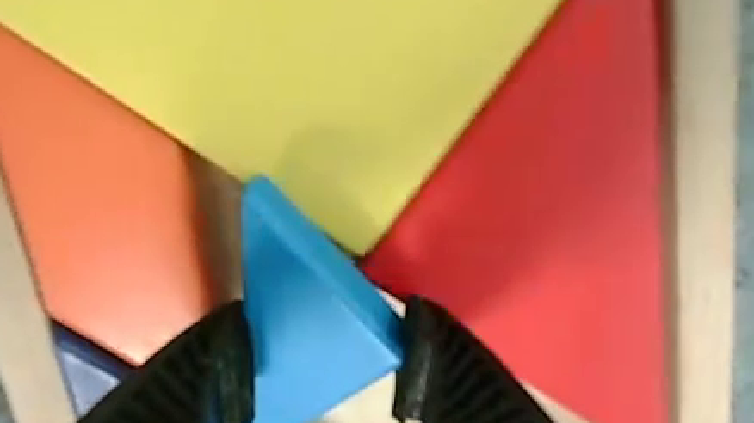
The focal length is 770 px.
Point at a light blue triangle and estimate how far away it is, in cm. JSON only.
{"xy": [305, 329], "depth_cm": 11.2}
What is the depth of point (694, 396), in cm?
13.7
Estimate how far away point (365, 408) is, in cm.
13.7
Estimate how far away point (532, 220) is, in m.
0.12
